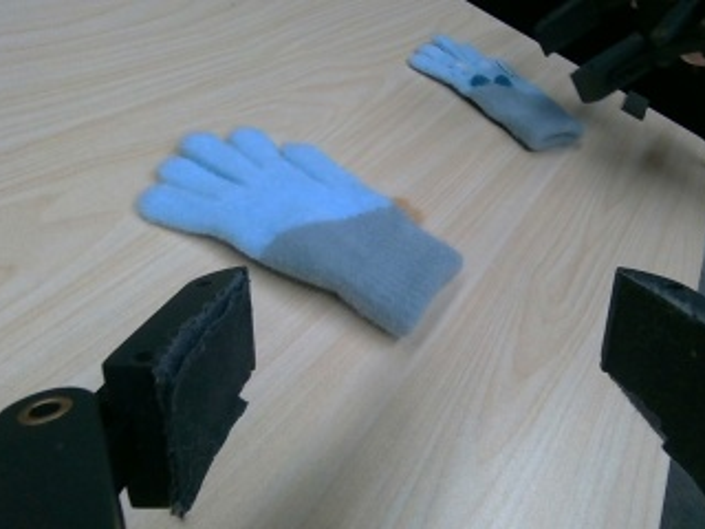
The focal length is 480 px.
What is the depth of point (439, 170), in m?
0.27
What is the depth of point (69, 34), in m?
0.25
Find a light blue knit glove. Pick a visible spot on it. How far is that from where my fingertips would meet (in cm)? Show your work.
Where the fingertips would meet: at (428, 296), depth ≈ 11.4 cm
Light blue knit glove: at (512, 102), depth ≈ 32.7 cm
Ahead = object depth − fingertip depth = 32.7 − 11.4 = 21.3 cm
Right of the fingertips ≈ 7.5 cm
Down from the fingertips ≈ -11.9 cm
Distance = √(ahead² + right² + down²) = √(21.3² + 7.5² + (-11.9)²) = 25.5 cm
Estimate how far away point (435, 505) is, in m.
0.15
